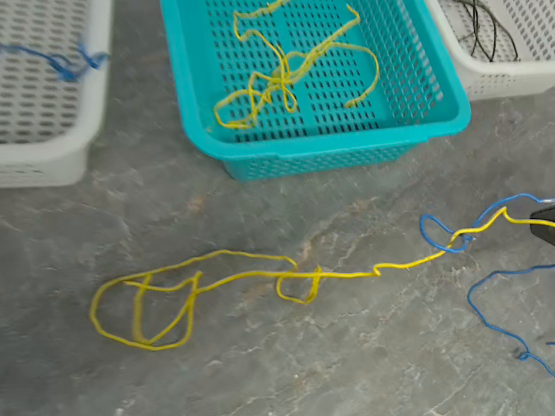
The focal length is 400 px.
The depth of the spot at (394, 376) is 36.4 cm.
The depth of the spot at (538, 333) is 38.9 cm.
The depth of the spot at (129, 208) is 41.2 cm.
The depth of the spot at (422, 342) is 37.8 cm.
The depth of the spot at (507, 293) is 40.5 cm.
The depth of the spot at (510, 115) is 51.3 cm.
